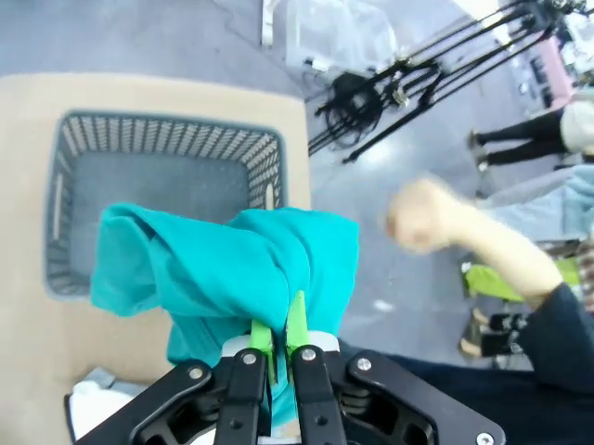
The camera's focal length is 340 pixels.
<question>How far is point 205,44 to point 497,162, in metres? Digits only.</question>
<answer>2.38</answer>
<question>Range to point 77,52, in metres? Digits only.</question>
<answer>1.18</answer>
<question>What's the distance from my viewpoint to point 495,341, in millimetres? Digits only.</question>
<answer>2016</answer>
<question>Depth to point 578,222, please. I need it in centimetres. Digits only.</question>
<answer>116</answer>
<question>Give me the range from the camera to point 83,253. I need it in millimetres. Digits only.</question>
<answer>421</answer>
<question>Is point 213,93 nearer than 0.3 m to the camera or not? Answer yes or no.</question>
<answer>no</answer>
